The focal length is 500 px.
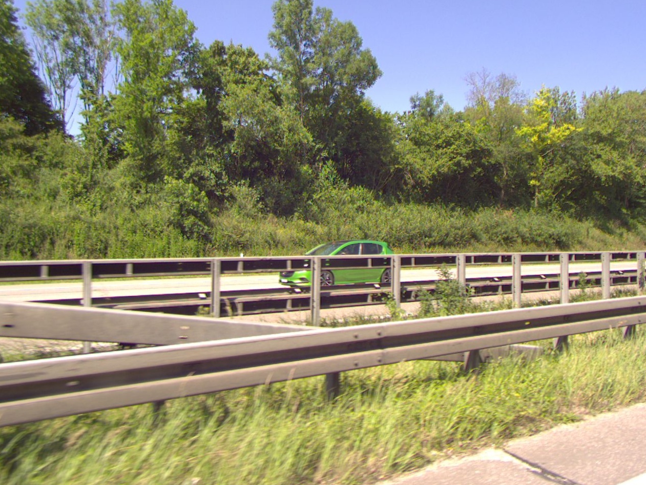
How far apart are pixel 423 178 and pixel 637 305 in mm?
34937

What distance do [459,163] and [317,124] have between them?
40.6 feet

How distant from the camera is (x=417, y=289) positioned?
7285mm

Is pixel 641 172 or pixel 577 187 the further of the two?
pixel 641 172

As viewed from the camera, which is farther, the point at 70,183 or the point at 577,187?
the point at 577,187

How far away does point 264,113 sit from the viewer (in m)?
30.4

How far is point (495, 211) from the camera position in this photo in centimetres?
4420

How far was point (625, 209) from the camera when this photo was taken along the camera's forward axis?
58.9 m

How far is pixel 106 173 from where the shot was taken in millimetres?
28244

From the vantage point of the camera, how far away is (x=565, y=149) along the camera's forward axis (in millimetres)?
52804

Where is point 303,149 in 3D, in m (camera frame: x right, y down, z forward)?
(-1.78, -7.64, 42.87)

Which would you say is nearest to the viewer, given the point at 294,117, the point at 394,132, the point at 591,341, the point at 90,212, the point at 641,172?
the point at 591,341

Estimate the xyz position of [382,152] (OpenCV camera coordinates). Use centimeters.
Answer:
(453, -666, 3882)

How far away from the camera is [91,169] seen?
28.4m

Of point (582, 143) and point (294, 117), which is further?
point (582, 143)

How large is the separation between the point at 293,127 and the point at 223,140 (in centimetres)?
539

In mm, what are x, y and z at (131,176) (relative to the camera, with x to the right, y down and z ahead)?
(-11236, -3696, 28807)

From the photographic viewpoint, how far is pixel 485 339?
453 cm

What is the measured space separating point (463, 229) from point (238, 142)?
1792cm

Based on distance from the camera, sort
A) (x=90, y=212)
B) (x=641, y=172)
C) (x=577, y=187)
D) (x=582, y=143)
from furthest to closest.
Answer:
1. (x=641, y=172)
2. (x=577, y=187)
3. (x=582, y=143)
4. (x=90, y=212)

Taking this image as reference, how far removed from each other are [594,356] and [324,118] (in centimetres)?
3383

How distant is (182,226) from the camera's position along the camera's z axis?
26.8m

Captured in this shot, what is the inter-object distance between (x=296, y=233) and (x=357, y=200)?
7457 mm
